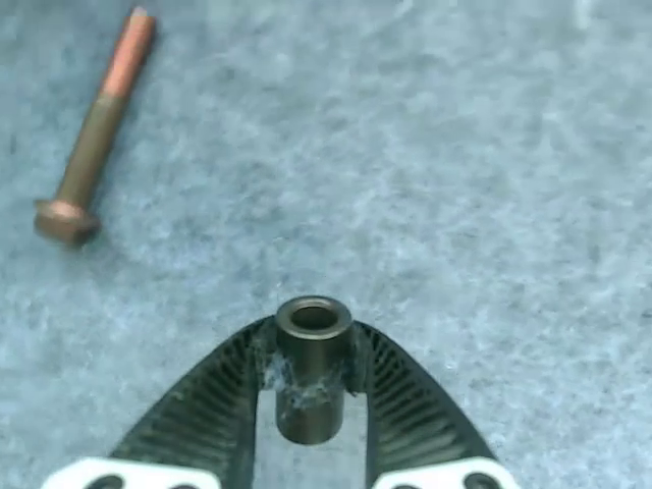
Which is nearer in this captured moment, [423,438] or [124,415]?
[423,438]

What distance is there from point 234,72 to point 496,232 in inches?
3.95

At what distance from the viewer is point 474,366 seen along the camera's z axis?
0.157 meters

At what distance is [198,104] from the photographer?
15.2cm

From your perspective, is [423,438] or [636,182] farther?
[636,182]

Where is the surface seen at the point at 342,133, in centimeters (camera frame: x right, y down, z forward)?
(0.2, -3.6, 15.0)

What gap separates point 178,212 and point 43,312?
0.062 m

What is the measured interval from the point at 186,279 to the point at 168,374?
0.035 m

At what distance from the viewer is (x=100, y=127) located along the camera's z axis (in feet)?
0.483

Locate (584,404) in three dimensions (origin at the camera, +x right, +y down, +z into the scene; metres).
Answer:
(0.083, 0.054, 0.156)

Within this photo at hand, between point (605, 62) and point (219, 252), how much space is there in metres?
0.138

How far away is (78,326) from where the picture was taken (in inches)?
6.46

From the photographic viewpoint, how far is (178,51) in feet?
0.492

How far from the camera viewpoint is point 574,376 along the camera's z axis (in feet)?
0.509

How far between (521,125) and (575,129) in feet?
0.055

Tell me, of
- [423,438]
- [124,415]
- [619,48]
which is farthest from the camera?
[124,415]

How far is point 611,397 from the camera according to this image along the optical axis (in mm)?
155

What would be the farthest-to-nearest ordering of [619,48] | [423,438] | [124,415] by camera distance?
1. [124,415]
2. [619,48]
3. [423,438]

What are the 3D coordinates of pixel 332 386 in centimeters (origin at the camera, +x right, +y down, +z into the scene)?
(-0.1, 3.5, 11.3)

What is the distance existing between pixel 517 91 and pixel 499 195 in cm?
3.3

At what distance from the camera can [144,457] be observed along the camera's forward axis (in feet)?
0.250

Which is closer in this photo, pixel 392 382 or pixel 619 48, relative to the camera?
pixel 392 382

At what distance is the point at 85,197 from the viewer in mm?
150
